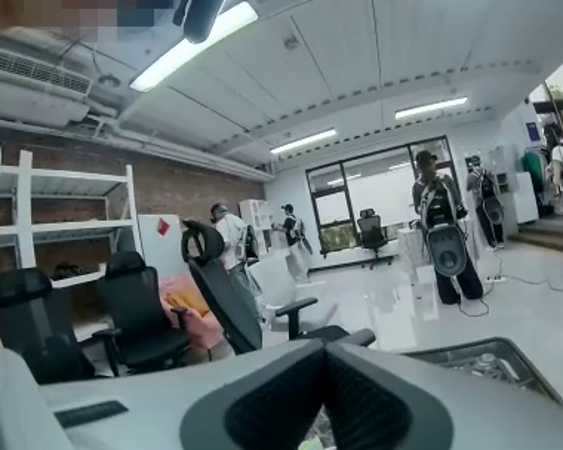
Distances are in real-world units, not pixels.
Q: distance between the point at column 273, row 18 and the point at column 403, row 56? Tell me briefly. approx 1.46 m
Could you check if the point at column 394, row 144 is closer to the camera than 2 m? No.
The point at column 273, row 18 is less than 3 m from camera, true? Yes.
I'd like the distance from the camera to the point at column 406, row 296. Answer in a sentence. I'd say 2.13 m.
